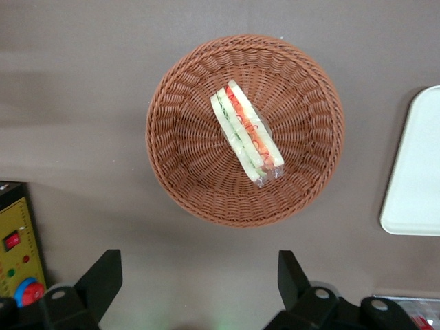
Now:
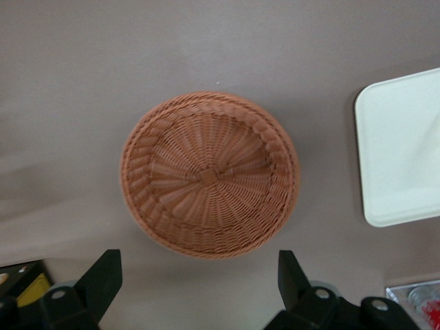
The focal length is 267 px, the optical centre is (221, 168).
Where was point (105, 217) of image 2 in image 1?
[112, 153]
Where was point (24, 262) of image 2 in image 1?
[6, 181]
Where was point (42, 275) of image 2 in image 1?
[23, 199]
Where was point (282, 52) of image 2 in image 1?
[359, 24]
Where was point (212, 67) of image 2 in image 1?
[282, 18]
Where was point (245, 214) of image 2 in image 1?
[264, 187]
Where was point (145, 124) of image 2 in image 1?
[197, 56]
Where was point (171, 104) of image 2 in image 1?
[232, 42]
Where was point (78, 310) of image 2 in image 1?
on the gripper
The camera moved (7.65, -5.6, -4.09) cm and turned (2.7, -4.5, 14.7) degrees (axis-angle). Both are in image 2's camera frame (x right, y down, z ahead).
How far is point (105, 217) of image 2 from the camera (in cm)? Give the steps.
Same point in image 1: (112, 153)
Lens distortion: small
Without the rotation = (112, 153) rotated by (-2.7, 4.5, -14.7) degrees = (137, 190)
Shift in x = 137 - 105 = 32 px
Pixels from centre = 137 - 221 = -84 px
Depth = (focal length · move right - pixels from centre · move ahead) / shift = (267 · 7.65 - (-84) · (-4.09)) / 32 = (2042.55 - 343.56) / 32 = 1698.99 / 32 = 53.1 cm
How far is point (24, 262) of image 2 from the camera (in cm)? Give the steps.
Same point in image 1: (6, 181)
Lens distortion: small
Without the rotation = (6, 181) rotated by (-2.7, 4.5, -14.7) degrees = (48, 241)
Shift in x = 48 - 24 = 24 px
Pixels from centre = 48 - 221 = -173 px
Depth = (focal length · move right - pixels from centre · move ahead) / shift = (267 · 7.65 - (-173) · (-4.09)) / 24 = (2042.55 - 707.57) / 24 = 1334.98 / 24 = 55.6 cm
